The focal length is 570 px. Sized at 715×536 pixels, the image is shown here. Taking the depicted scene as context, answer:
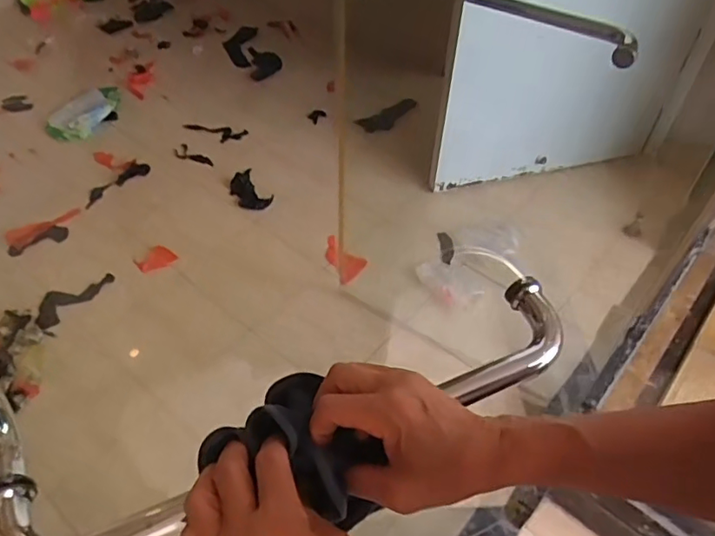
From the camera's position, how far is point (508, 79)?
3.621 feet

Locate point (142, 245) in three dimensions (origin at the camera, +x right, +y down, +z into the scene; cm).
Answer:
(-53.2, -5.6, 138.4)

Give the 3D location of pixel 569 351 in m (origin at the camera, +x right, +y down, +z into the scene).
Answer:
(0.469, 0.184, 1.268)

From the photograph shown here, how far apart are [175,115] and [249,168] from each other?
28.7 cm

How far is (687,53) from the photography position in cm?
127.6

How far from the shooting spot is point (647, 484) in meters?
0.337

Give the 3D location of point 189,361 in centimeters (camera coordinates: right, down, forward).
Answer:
(-36.7, 20.5, 123.1)

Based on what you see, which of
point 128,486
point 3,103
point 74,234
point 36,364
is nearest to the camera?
point 128,486

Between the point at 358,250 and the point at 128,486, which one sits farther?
the point at 358,250

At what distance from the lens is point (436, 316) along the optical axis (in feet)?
4.209

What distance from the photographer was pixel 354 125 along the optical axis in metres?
1.525

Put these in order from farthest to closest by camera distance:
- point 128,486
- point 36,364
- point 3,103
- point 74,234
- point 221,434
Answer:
point 3,103 > point 74,234 > point 36,364 > point 128,486 > point 221,434

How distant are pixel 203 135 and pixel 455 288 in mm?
810

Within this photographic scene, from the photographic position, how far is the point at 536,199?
1.461m

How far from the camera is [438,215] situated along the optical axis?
1.431m

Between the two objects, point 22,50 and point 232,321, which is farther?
point 22,50

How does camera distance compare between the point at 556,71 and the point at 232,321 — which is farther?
the point at 232,321

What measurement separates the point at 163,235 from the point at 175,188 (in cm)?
14.7

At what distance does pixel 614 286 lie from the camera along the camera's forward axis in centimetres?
129.6

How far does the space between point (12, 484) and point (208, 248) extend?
108.4cm

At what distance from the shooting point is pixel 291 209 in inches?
56.75

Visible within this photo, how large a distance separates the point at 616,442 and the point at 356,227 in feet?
3.578

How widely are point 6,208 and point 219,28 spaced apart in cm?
80.8
